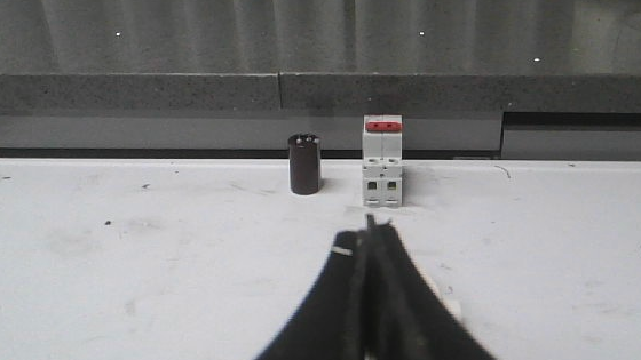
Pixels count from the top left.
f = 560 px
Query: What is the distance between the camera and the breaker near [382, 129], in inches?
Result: That's 19.6 inches.
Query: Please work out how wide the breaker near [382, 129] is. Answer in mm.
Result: Probably around 33 millimetres.
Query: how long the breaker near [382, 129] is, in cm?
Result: Maybe 8.1 centimetres.
